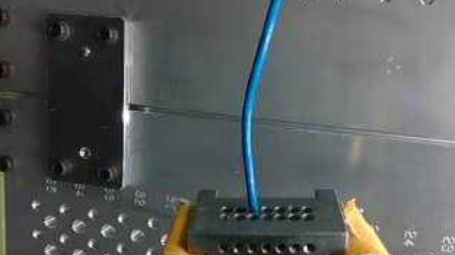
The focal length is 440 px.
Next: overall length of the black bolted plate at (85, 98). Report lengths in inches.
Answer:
3.9 inches
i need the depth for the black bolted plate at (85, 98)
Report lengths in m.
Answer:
0.259 meters
